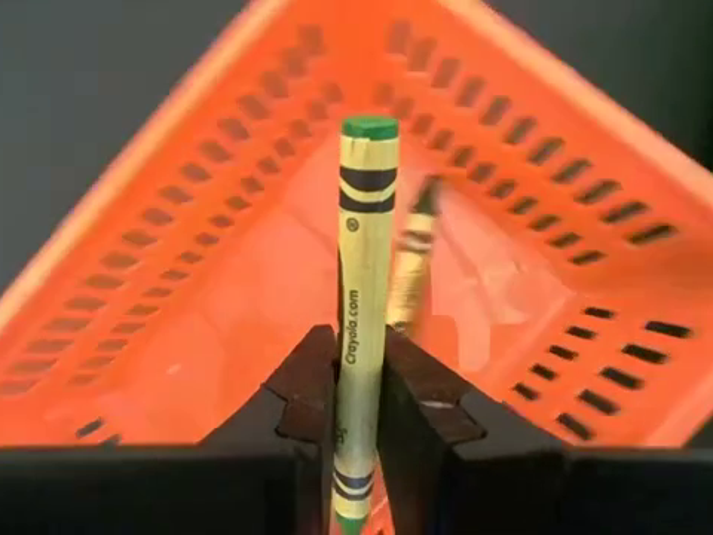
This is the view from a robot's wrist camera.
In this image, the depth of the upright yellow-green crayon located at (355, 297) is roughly 3.3 inches.
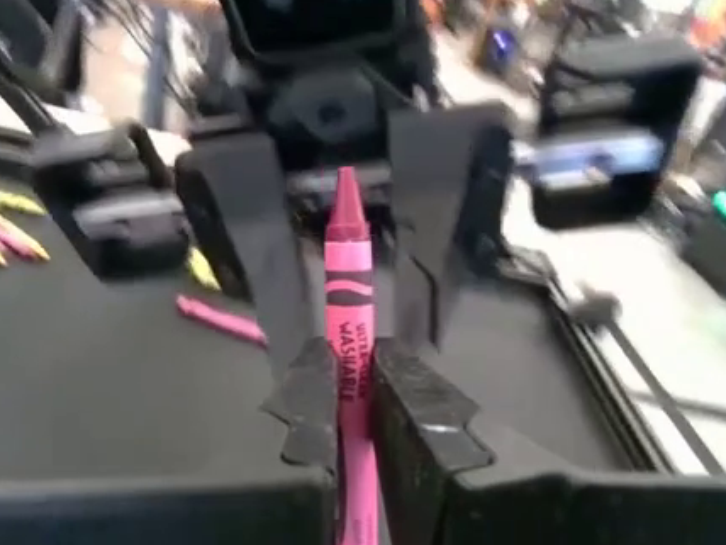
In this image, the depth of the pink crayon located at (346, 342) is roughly 4.0 inches.
